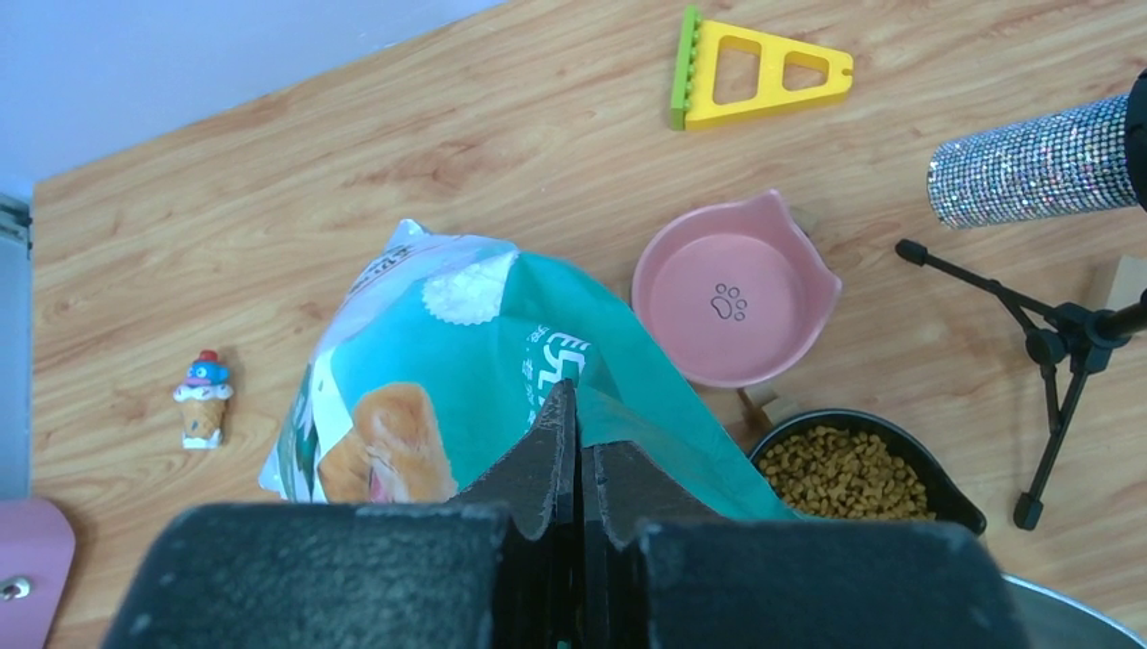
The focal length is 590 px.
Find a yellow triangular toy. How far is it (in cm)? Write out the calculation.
Pixel: (706, 34)
Edge pixels: (677, 66), (847, 92)
Apparent span = √((847 − 677)² + (92 − 66)²) = 172 px
Physical span ≈ 13.2 cm
Depth = focal length × physical span ÷ apparent span = 590 × 13.2 ÷ 172 = 45.3 cm
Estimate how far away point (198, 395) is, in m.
0.46
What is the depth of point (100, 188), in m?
0.58
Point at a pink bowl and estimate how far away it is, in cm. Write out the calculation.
Pixel: (735, 280)
Edge pixels: (681, 217), (787, 367)
Apparent span = √((787 − 681)² + (367 − 217)²) = 184 px
Physical span ≈ 12.5 cm
Depth = focal length × physical span ÷ apparent span = 590 × 12.5 ÷ 184 = 40.1 cm
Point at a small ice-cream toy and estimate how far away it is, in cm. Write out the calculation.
Pixel: (204, 391)
Edge pixels: (202, 350), (202, 448)
Apparent span = 448 − 350 = 98 px
Physical span ≈ 7.9 cm
Depth = focal length × physical span ÷ apparent span = 590 × 7.9 ÷ 98 = 47.6 cm
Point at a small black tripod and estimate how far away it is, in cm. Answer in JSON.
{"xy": [1085, 334], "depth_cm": 32.4}
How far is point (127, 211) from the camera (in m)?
0.56
